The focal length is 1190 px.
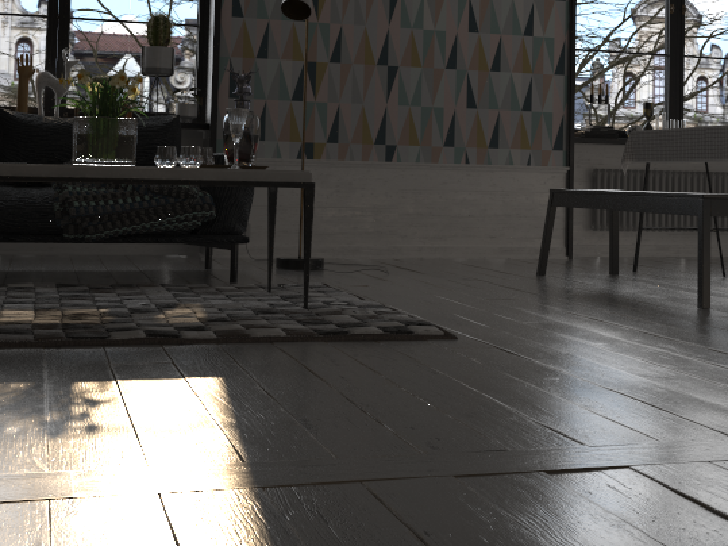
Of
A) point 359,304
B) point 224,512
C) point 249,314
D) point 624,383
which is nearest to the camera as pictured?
point 224,512

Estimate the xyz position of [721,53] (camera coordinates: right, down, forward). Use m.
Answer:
(13.06, -7.93, 42.36)

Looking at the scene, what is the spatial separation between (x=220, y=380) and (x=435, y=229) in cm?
468

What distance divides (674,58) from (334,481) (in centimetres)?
672

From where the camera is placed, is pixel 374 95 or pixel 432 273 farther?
pixel 374 95

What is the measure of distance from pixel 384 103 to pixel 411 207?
2.19 ft

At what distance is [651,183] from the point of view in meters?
8.05

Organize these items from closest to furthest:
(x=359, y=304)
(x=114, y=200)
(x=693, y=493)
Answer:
(x=693, y=493) → (x=359, y=304) → (x=114, y=200)

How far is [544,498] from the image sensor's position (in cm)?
189

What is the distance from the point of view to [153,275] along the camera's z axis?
5.87 m

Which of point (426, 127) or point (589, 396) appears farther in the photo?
point (426, 127)

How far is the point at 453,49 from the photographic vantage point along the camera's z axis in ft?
24.4

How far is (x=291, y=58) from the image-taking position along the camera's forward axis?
7.17 m

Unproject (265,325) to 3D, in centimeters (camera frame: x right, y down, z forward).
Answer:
(-30, 16, 377)

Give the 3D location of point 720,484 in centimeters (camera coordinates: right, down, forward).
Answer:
(58, 34, 197)

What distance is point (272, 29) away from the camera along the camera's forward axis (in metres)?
7.13

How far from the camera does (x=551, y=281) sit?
5.94 meters

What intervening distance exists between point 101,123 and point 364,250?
322 centimetres

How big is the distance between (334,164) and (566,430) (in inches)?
198

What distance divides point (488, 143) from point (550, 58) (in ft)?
2.32

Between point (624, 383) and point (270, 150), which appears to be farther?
point (270, 150)

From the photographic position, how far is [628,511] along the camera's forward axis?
5.99 feet

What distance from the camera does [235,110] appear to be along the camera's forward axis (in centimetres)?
446
